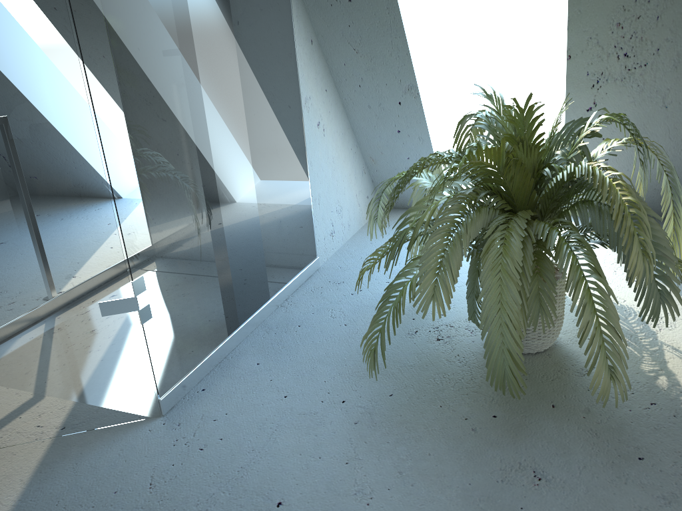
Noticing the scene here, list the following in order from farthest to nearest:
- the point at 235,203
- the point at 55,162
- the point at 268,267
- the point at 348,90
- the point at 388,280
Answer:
the point at 348,90, the point at 388,280, the point at 268,267, the point at 235,203, the point at 55,162

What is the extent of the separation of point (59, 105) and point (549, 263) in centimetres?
142

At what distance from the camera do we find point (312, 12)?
2.61m

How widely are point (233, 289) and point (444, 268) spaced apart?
0.88 metres

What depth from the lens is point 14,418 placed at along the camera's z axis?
1.76 m

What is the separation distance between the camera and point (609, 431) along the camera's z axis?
5.36ft

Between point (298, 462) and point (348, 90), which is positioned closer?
point (298, 462)

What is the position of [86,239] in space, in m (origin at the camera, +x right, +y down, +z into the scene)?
(-0.70, -0.04, 1.63)

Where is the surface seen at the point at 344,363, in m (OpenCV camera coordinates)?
(0.01, 0.38, 2.07)

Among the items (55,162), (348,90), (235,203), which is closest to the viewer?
(55,162)

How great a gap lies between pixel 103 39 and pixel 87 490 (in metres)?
1.20

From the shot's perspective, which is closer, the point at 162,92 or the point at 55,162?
the point at 55,162

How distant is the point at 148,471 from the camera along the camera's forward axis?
1.63m

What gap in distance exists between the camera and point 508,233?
1.67 meters

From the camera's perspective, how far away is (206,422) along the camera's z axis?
1822mm

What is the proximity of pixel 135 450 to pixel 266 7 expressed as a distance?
65.4 inches

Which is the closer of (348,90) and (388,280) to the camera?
(388,280)

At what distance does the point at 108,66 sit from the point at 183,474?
1.11m

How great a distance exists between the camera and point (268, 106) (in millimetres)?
2360

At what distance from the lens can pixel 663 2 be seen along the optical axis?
217 centimetres

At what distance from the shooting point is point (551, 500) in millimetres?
1423

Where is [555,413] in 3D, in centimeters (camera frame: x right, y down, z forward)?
(63, 46, 173)

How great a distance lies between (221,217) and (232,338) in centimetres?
46
